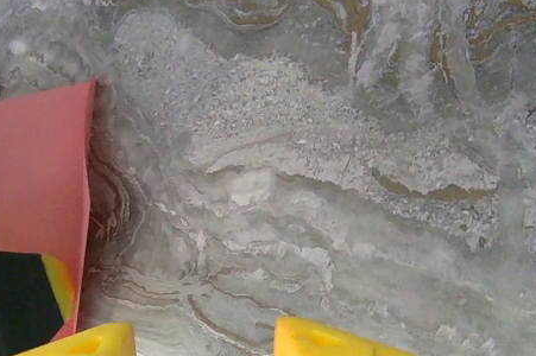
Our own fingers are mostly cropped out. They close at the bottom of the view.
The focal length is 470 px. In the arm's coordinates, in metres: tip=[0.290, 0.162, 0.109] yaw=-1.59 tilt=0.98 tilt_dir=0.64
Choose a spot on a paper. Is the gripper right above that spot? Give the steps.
Paper: pixel (27, 141)
Going straight down, the gripper lands at: (388, 318)
Offset right in the picture ≈ -0.196 m
Offset up in the picture ≈ 0.103 m
Picture right, in the arm's axes = (cos(yaw), sin(yaw)) = (cos(-1.59), sin(-1.59)) = (-0.019, -1.000)
Picture up, in the arm's axes = (-sin(yaw), cos(yaw)) = (1.000, -0.019)
Move = offset right * picture right + offset up * picture up = -0.196 * (-0.019, -1.000) + 0.103 * (1.000, -0.019) = (0.107, 0.194) m
Target = tip + move = (0.290, 0.162) + (0.107, 0.194) = (0.397, 0.356) m
Length of the move = sqrt(0.107^2 + 0.194^2) = 0.222 m
Lined up (within 0.02 m)? 0.222 >= 0.02, so no
